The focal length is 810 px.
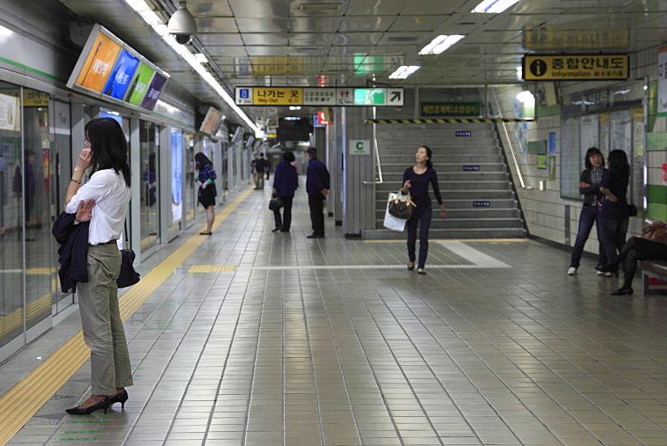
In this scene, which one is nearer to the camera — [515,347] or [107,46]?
[515,347]

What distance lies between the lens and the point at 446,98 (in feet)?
44.7

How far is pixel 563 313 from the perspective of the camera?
757 centimetres

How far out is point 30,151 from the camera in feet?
21.4

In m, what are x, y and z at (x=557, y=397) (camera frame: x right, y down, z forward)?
(1.33, 1.03, 4.89)

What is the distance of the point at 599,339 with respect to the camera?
6466 millimetres

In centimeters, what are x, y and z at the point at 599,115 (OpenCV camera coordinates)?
(371, -149, 1133)

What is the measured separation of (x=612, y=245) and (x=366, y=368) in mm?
5142

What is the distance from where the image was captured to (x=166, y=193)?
14132 mm

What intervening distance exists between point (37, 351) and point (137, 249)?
191 inches

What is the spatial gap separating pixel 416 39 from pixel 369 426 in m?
5.86

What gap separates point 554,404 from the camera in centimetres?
474

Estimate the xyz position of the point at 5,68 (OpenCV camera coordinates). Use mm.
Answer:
(-2340, -1103, 5707)

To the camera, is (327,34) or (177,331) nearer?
(177,331)

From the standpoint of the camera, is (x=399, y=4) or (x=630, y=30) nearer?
(x=399, y=4)

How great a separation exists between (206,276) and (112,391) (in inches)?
213

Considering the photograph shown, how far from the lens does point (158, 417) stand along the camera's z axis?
4.50m

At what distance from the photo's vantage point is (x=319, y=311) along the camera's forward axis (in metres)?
7.63

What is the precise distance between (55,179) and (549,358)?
4.61 meters

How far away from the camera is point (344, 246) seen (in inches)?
527

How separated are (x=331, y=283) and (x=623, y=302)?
3.14m

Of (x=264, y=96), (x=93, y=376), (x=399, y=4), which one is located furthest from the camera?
(x=264, y=96)

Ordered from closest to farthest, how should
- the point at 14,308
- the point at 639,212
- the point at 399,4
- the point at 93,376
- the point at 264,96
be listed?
the point at 93,376
the point at 14,308
the point at 399,4
the point at 639,212
the point at 264,96
